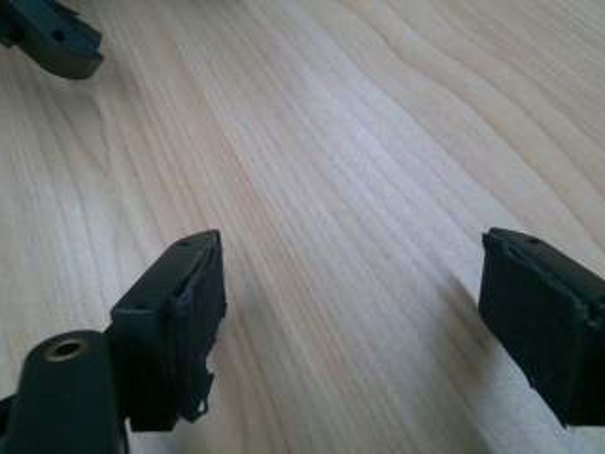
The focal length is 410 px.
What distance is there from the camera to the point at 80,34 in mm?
123

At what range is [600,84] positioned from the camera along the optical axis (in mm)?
139

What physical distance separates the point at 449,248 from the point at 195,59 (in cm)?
11.0

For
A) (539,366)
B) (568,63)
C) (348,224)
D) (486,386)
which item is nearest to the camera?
(539,366)

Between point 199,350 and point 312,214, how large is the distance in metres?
0.058

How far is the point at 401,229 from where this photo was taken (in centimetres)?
11.6

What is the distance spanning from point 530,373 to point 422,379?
3.0 cm

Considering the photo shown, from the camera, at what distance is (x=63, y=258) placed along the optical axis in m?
0.116

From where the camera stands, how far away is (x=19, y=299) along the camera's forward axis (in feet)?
0.365

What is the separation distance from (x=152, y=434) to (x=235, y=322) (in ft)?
0.101

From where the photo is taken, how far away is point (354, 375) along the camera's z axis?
3.91 inches

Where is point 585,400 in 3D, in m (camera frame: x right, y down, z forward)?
(0.044, 0.027, 0.061)

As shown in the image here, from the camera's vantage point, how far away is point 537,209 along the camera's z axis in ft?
0.388

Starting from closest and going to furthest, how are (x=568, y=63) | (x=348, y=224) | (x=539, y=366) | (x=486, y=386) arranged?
1. (x=539, y=366)
2. (x=486, y=386)
3. (x=348, y=224)
4. (x=568, y=63)

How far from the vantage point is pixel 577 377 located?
6.1 cm

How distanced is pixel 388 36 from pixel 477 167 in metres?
0.064

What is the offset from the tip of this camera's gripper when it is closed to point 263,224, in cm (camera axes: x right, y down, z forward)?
(-2.4, -0.7, 0.7)

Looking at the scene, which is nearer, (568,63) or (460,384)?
(460,384)

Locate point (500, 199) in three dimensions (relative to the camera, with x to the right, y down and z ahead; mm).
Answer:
(59, -8, 120)

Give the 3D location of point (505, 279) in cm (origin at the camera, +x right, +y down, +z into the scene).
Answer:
(4.1, 1.0, 8.0)

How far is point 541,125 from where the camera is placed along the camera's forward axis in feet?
0.433

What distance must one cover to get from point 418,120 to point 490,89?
0.098 ft

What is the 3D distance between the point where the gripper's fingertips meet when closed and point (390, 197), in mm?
22

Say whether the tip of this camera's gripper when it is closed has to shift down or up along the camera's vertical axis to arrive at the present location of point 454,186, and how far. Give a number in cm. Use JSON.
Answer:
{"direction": "up", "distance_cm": 1.9}

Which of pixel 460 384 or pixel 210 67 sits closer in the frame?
pixel 460 384

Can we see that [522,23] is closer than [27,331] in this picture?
No

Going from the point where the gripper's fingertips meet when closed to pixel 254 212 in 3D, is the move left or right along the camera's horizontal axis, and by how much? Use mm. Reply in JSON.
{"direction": "left", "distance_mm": 27}
